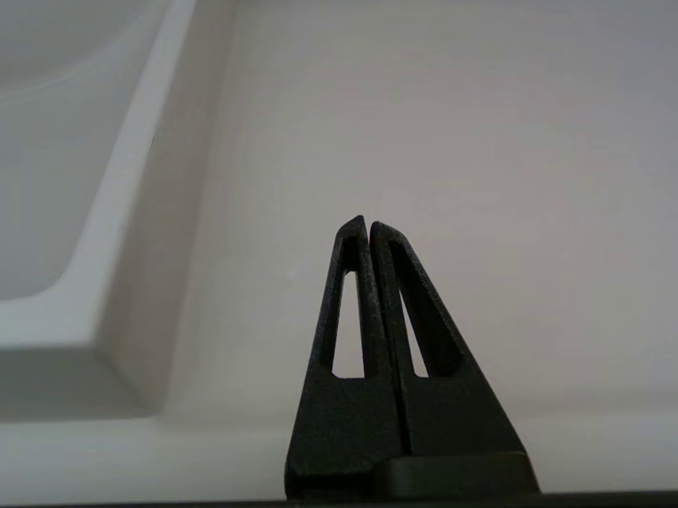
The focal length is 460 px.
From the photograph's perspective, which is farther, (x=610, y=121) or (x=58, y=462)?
(x=610, y=121)

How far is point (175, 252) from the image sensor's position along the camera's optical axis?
0.216 m

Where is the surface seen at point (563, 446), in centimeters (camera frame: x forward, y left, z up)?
(18.2, -9.1, -7.8)

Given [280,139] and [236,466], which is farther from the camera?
[280,139]

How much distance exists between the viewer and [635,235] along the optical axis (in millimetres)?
245

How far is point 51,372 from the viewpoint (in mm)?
154

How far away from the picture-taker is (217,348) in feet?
0.700

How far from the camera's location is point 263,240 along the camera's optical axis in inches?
9.87

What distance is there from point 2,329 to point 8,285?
0.427 ft

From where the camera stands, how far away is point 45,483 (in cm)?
17.9

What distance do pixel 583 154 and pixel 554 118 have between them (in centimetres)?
3.6

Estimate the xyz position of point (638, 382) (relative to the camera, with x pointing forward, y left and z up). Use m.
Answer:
(0.198, -0.132, -0.057)

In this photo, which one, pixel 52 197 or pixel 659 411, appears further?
pixel 52 197

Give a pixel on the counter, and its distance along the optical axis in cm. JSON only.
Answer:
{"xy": [486, 141], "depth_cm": 29.3}

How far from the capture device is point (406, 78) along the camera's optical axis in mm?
334

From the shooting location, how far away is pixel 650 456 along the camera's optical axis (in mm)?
178

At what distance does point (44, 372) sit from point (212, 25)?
0.786 ft

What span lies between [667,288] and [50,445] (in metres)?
0.295
